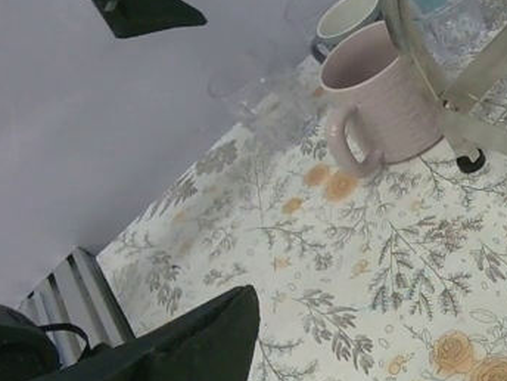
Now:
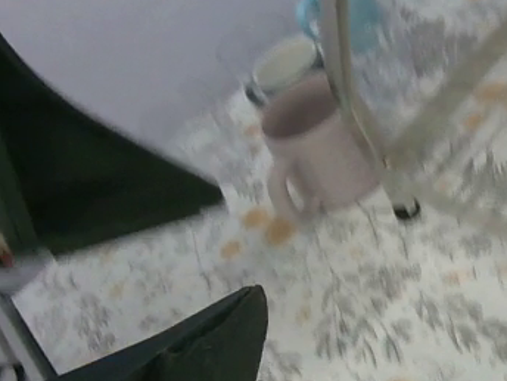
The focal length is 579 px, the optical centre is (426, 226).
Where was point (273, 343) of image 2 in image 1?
[328, 297]
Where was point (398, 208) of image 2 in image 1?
[461, 160]
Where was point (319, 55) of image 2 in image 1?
[382, 5]
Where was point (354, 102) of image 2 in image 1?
[410, 36]
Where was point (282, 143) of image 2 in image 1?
[340, 94]
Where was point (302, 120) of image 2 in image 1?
[364, 71]
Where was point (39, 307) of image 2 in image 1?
[117, 264]
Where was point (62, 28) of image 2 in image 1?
out of view
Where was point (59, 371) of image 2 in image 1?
[131, 323]
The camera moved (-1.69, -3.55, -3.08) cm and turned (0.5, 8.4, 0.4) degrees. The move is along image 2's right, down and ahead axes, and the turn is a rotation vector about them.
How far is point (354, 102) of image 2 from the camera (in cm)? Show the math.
In image 1: (410, 36)
Lens distortion: small
Corrected for the turn = (410, 36) rotated by (-0.5, -8.4, -0.4) degrees = (323, 39)
Shift in y = 39 − 102 = -63 px
Pixels from centre = 39 − 226 = -187 px
Depth = (focal length × move down − pixels from centre × move ahead) / shift = (579 × (-3.55) − (-187) × (-3.08)) / (-63) = (-2055.45 − 575.96) / (-63) = -2631.41 / (-63) = 41.8 cm
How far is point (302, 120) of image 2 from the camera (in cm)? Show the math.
In image 1: (364, 71)
Lens distortion: small
Corrected for the turn = (364, 71) rotated by (-0.5, -8.4, -0.4) degrees = (275, 73)
Shift in y = 73 − 120 = -47 px
Pixels from centre = 73 − 226 = -153 px
Depth = (focal length × move down − pixels from centre × move ahead) / shift = (579 × (-3.55) − (-153) × (-3.08)) / (-47) = (-2055.45 − 471.24) / (-47) = -2526.69 / (-47) = 53.8 cm
